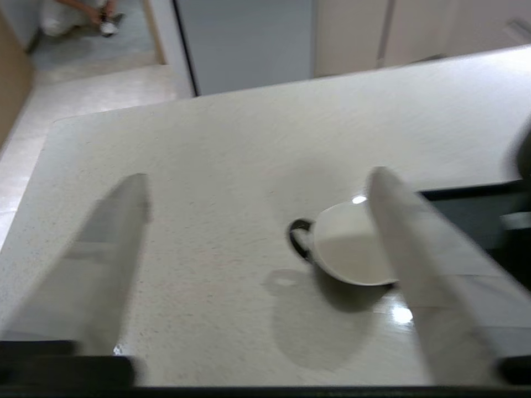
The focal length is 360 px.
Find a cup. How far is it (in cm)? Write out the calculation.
Location: (347, 249)
Edge pixels: (323, 211), (353, 284)
Size in pixels = sqrt((353 - 323)^2 + (284 - 211)^2) = 79 px
True size ≈ 7.7 cm
Depth = focal length * true size / size in pixels = 360 * 7.7 / 79 = 35.1 cm
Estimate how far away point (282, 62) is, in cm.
173.6
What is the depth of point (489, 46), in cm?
150.3
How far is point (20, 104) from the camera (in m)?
2.369
